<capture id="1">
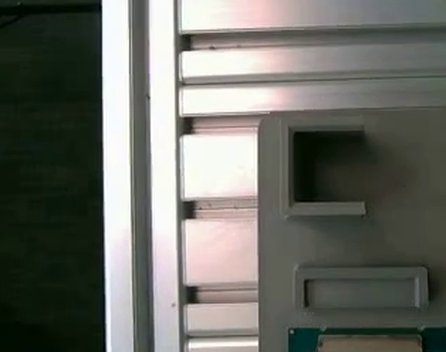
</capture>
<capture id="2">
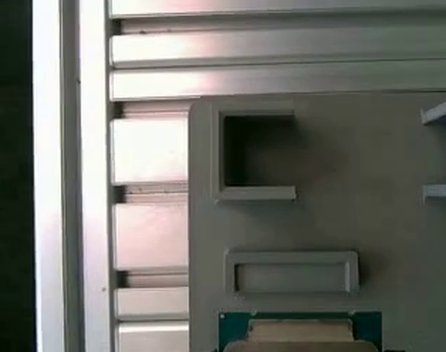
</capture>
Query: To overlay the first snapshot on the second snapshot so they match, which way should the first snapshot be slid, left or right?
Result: left
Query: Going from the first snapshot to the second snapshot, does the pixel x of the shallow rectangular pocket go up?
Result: no
